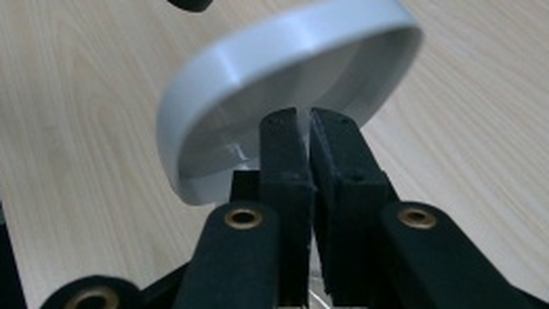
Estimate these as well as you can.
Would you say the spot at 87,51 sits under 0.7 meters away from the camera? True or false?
true

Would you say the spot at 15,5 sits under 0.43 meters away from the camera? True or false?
true

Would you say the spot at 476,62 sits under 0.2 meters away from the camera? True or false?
false

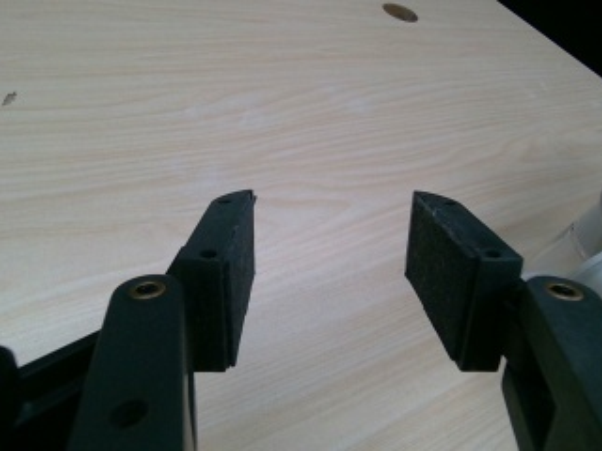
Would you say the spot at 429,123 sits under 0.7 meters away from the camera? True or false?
true

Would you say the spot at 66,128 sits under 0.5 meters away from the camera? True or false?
true

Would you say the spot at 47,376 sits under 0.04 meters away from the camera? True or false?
false

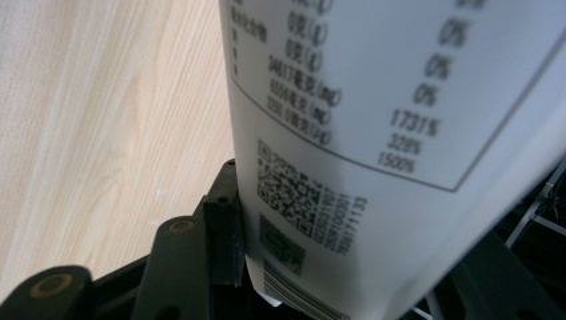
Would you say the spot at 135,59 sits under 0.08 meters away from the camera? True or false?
false

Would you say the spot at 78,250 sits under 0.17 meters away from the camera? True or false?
false

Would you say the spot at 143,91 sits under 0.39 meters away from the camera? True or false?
true

